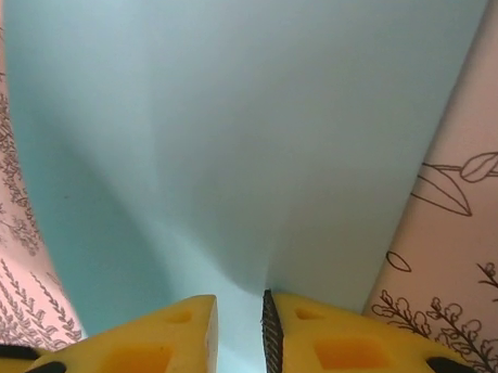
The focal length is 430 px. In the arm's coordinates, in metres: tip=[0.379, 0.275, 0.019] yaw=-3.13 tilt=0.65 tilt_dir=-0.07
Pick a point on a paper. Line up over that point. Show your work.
Paper: pixel (247, 86)
Where the gripper would land: (257, 298)
Offset right in the image ~ -0.001 m
Offset up in the image ~ 0.049 m
Image right, in the arm's axes = (cos(yaw), sin(yaw)) = (cos(-3.13), sin(-3.13)) = (-1.000, -0.012)
Image up, in the arm's axes = (-sin(yaw), cos(yaw)) = (0.012, -1.000)
Move = offset right * image right + offset up * image up = -0.001 * (-1.000, -0.012) + 0.049 * (0.012, -1.000) = (0.002, -0.049) m
Goal = tip + move = (0.379, 0.275) + (0.002, -0.049) = (0.381, 0.226) m
Distance to move = sqrt(0.002**2 + (-0.049)**2) = 0.049 m
Lined up before the move (within 0.02 m)? 0.049 >= 0.02, so no
